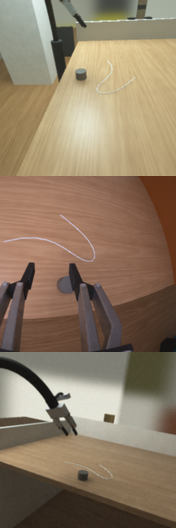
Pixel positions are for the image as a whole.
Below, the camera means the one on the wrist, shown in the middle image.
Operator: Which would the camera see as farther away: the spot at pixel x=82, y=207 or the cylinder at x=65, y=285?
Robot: The spot at pixel x=82, y=207.
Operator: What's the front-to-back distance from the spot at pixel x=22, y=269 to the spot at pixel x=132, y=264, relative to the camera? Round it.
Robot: 24 cm.
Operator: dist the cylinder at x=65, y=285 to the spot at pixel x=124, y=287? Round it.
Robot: 27 cm.
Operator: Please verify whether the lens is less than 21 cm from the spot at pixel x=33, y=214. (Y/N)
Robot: N.
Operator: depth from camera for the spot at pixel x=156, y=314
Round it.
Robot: 170 cm.
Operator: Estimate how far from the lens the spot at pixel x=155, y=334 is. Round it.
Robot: 165 cm.
